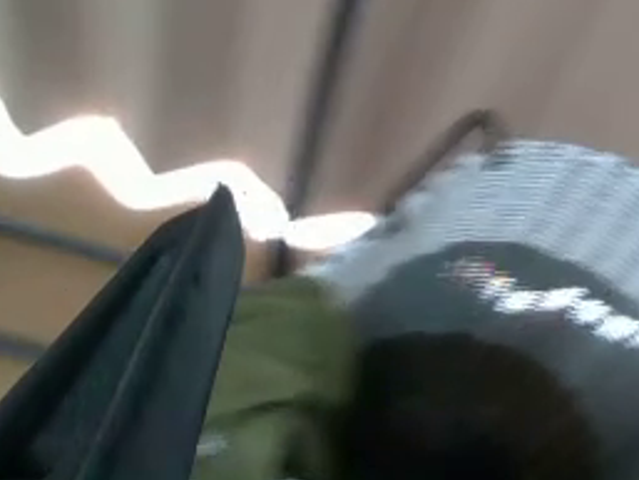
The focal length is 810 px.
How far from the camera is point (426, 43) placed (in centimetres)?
100.9

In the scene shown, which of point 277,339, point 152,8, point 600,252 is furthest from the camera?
point 152,8

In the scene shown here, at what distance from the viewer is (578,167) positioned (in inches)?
29.48

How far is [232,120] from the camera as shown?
1.160 m

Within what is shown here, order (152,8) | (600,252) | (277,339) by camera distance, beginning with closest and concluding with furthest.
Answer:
(277,339) → (600,252) → (152,8)

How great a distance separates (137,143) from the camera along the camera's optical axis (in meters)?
1.189

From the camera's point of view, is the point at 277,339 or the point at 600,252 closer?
the point at 277,339

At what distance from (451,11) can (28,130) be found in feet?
1.922

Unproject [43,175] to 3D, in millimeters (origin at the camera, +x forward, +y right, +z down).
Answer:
(1135, -345, -82)

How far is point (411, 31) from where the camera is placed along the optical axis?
993 mm

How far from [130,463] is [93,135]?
43.14 inches

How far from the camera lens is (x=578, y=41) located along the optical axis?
3.195 feet

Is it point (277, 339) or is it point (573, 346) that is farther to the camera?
point (573, 346)

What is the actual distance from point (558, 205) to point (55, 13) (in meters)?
0.661

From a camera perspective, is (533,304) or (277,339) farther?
(533,304)

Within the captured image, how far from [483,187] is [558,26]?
358mm

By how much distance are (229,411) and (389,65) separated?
2.101 ft

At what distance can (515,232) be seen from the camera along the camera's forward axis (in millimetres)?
811

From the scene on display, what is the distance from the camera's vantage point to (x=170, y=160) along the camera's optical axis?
1187 mm

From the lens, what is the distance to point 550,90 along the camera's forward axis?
103.1 centimetres

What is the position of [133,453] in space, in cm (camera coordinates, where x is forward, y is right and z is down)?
(14.2, -3.0, 3.6)

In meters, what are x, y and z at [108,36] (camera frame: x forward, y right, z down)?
(1.094, -0.256, -0.255)
